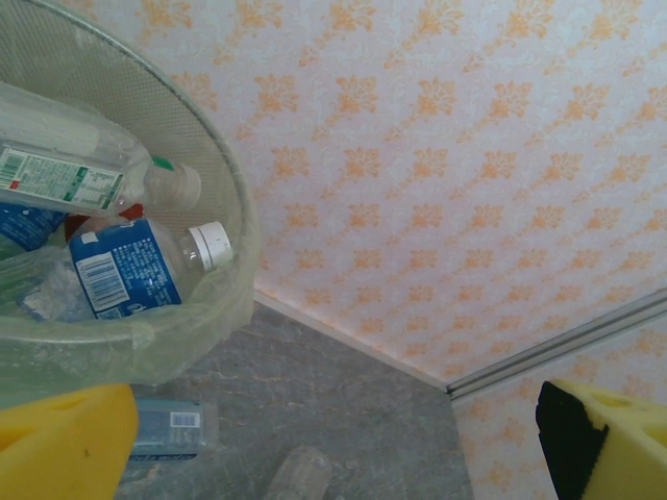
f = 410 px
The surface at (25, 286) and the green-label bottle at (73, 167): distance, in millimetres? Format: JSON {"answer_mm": 77}
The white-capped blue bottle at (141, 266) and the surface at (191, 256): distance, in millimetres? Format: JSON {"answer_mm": 32}
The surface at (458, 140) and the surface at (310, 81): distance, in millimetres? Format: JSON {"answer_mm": 205}
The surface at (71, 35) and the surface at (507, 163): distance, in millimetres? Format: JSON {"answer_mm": 506}
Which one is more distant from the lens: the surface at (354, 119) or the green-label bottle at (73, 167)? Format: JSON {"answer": "surface at (354, 119)"}
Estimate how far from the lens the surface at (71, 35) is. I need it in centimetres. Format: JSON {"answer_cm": 30.6}
